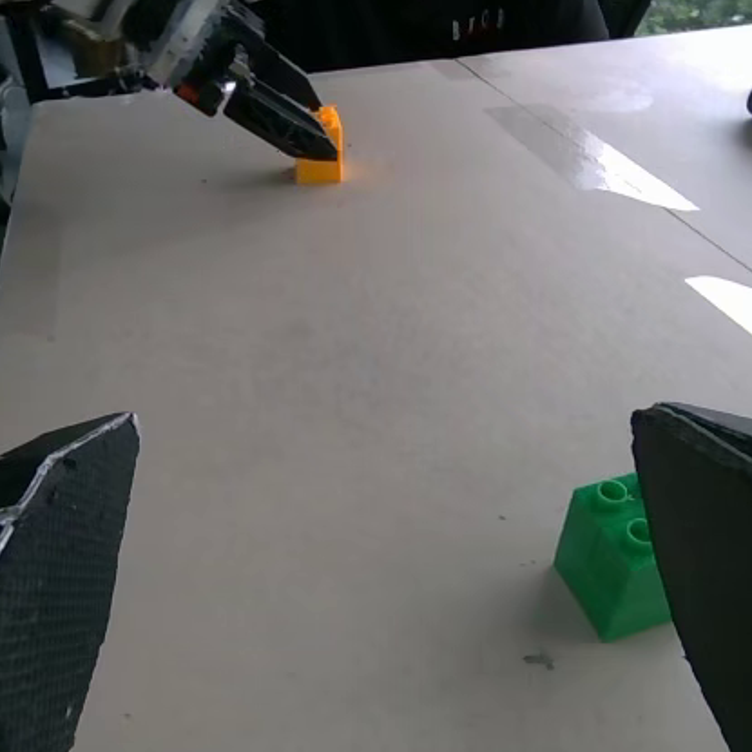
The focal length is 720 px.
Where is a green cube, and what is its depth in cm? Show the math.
Location: (604, 560)
Endpoints: (587, 486), (623, 634)
Size in pixels = √((623 − 587)² + (634 − 486)²) = 152 px
Physical size ≈ 4.5 cm
Distance from the camera = focal length × physical size / size in pixels = 720 × 4.5 / 152 = 21.3 cm
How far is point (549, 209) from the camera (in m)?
0.438
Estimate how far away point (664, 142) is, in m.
0.518
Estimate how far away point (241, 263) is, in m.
0.391
